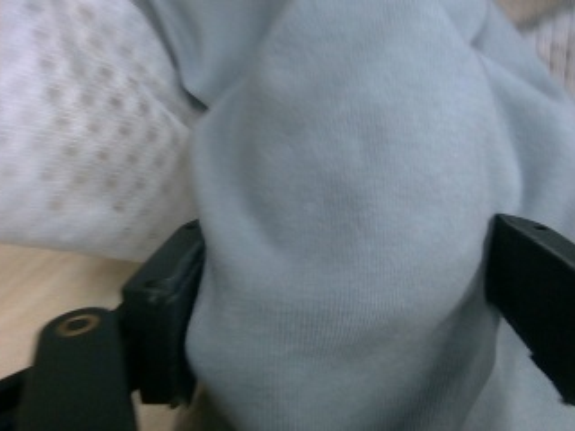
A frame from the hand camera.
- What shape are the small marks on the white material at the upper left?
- They are small, roundish dots.
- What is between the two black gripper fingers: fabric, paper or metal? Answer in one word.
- Fabric
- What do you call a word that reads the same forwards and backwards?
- A palindrome
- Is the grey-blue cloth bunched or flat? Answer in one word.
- Bunched
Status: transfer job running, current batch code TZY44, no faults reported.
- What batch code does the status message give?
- The batch code is TZY44.
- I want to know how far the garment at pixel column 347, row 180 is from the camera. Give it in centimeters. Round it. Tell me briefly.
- About 7cm from the camera.
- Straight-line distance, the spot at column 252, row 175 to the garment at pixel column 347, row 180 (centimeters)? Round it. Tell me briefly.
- I'd say 2cm.
